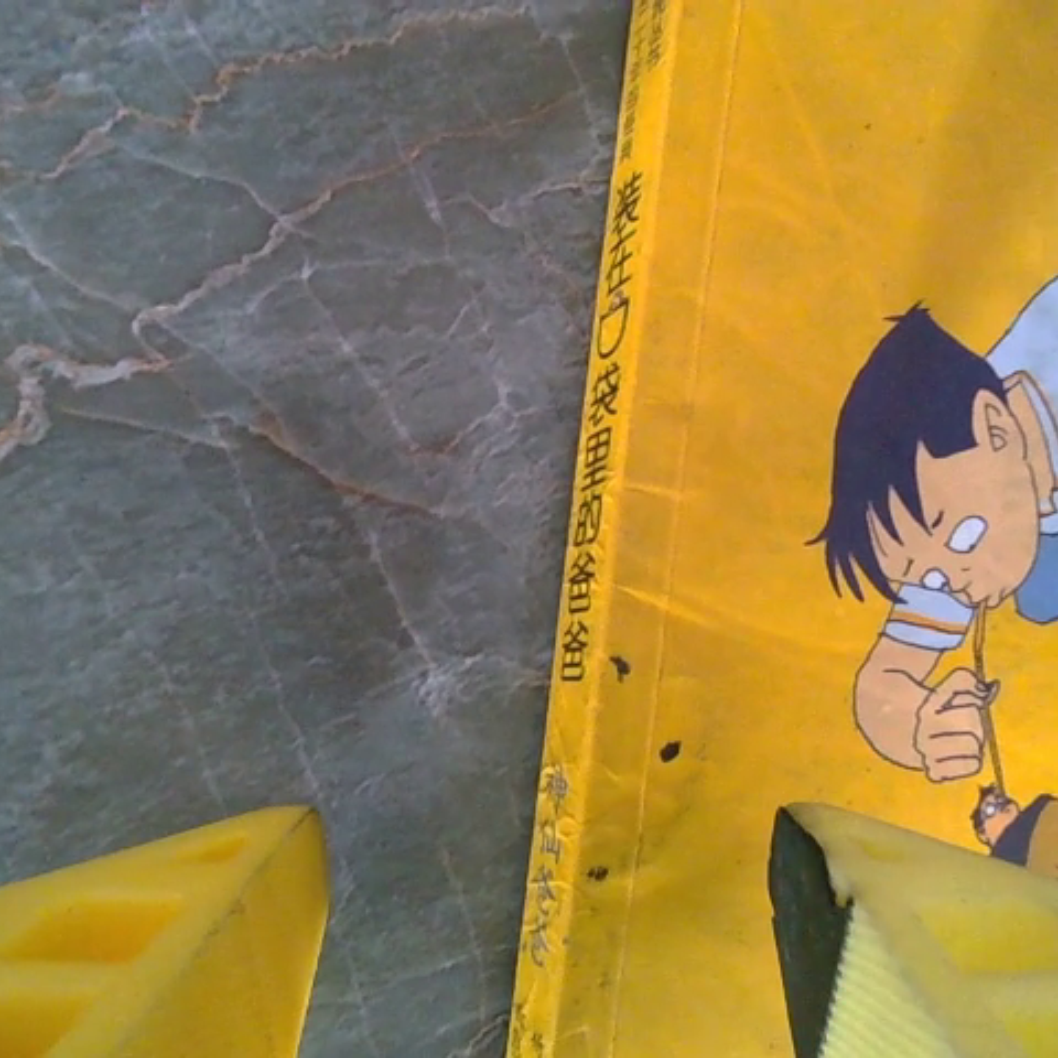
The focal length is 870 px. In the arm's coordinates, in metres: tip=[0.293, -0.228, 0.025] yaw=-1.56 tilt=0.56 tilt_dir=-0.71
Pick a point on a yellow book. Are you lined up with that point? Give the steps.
Yellow book: pixel (898, 265)
Going straight down, the gripper lands at: (533, 837)
Error right in the image: about 0.047 m
Error up in the image: about 0.065 m
Image right, in the arm's axes = (cos(yaw), sin(yaw)) = (cos(-1.56), sin(-1.56)) = (0.011, -1.000)
Image up, in the arm's axes = (-sin(yaw), cos(yaw)) = (1.000, 0.011)
Move = error right * image right + error up * image up = 0.047 * (0.011, -1.000) + 0.065 * (1.000, 0.011) = (0.066, -0.046) m
Target = tip + move = (0.293, -0.228) + (0.066, -0.046) = (0.359, -0.274) m
Length of the move = sqrt(0.066^2 + (-0.046)^2) = 0.080 m
Lined up (within 0.02 m)? 0.080 >= 0.02, so no
